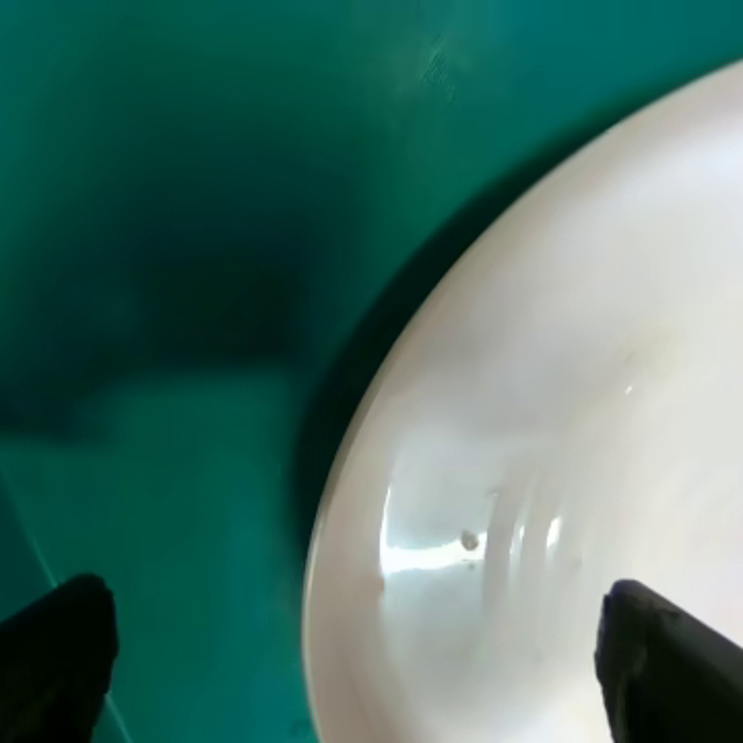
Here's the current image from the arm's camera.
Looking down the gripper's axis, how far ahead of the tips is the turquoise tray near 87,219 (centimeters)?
3.7 centimeters
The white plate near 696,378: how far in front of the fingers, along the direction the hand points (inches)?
1.6 inches
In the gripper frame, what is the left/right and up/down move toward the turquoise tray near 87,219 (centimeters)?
4.3 centimeters left, then 4.7 centimeters up
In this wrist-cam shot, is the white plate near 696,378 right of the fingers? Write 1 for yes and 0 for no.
1
